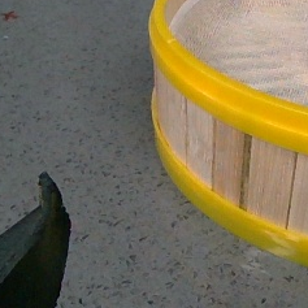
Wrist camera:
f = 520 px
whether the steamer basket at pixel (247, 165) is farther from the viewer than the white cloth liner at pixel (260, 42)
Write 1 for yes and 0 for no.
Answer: 0
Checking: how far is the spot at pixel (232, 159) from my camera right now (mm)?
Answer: 195
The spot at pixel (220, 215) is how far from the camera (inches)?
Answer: 8.5
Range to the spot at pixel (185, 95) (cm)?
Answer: 20.1
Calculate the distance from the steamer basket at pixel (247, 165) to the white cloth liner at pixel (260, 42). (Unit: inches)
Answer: 5.0
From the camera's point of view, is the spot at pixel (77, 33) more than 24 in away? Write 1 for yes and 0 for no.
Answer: 0
